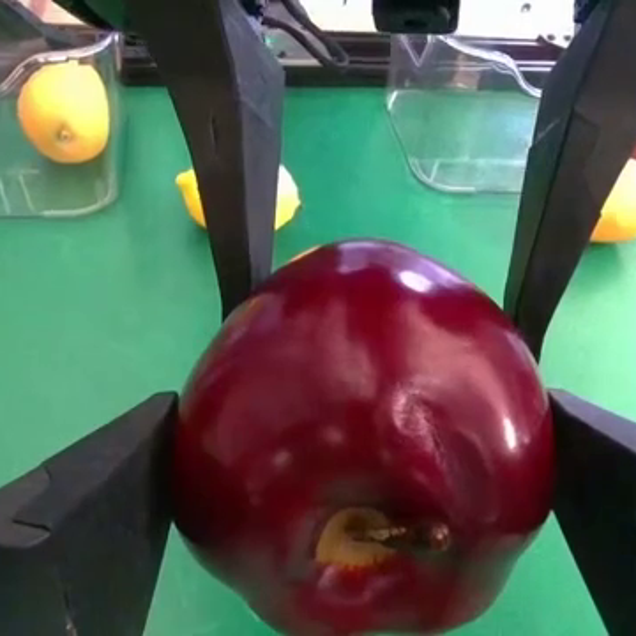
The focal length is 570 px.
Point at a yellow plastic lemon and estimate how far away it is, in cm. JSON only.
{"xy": [64, 99], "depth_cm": 33.1}
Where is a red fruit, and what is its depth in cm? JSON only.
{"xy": [363, 477], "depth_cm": 8.1}
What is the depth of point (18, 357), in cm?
28.0
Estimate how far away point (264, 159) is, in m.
0.13
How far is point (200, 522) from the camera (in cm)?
8.9
